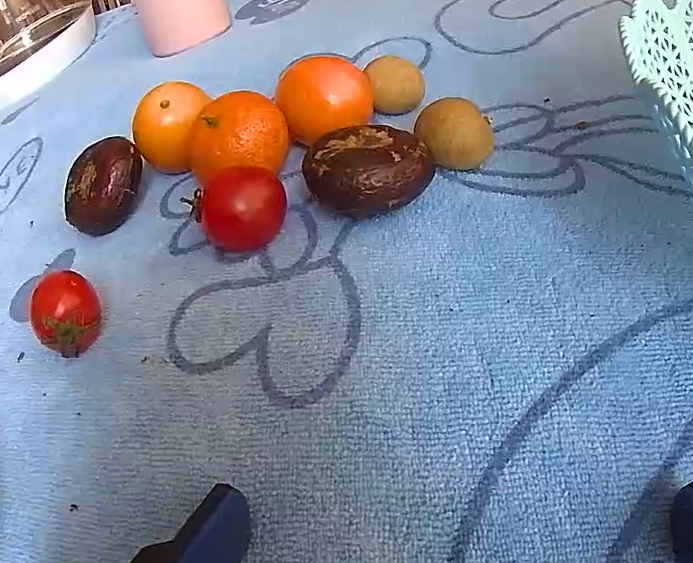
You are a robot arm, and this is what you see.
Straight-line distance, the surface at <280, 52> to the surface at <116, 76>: 14.0 cm.
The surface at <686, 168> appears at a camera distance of 10.2 cm.
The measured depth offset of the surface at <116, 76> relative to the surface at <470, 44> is 8.3 cm.
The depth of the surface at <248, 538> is 10.6 cm.
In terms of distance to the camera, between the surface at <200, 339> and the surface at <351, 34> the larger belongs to the surface at <351, 34>.
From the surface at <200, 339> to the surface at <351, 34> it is 21.2 cm.
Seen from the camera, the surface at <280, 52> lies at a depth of 28.4 cm.
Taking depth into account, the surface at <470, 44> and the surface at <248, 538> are 24.8 cm apart.
